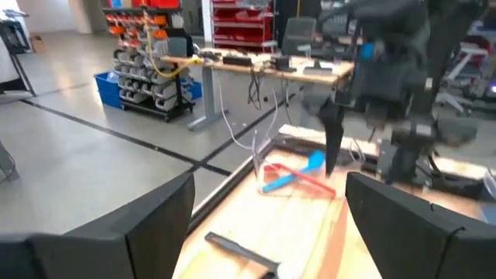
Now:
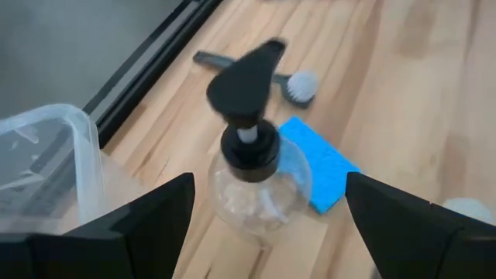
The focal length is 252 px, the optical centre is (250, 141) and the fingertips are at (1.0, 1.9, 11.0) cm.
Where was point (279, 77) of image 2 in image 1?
[272, 263]
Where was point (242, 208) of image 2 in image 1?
out of view
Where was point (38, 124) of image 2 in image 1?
out of view
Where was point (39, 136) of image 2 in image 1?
out of view
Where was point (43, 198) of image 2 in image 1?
out of view
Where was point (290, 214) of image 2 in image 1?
out of view
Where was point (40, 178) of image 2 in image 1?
out of view
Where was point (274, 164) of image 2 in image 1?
out of view
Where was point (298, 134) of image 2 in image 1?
out of view
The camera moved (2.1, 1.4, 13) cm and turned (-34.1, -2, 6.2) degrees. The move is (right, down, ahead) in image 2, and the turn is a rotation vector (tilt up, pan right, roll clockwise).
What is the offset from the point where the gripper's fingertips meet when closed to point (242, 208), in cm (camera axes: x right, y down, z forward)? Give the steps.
Match in image 1: out of view, so can't triangulate
Estimated depth ~ 15.4 cm
Right of the camera = (x - centre x) * depth / focal length = (242 - 250) * 15.4 / 252 = -0.5 cm
Down from the camera = (y - centre y) * depth / focal length = (208 - 141) * 15.4 / 252 = 4.1 cm
Offset = (right, down, depth) - fingertips = (-0.5, 4.1, 15.4) - (1.0, 1.9, 11.0) = (-1.5, 2.2, 4.4) cm
Between the fingers? no
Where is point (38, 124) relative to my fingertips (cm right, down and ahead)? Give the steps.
Match in image 1: out of view, so can't triangulate
Estimated depth ~ 16.8 cm
Right of the camera ~ -14.3 cm
Down from the camera ~ -1.2 cm
Offset = (right, down, depth) - fingertips = (-14.3, -1.2, 16.8) - (1.0, 1.9, 11.0) = (-15.3, -3.1, 5.8) cm
Between the fingers? no
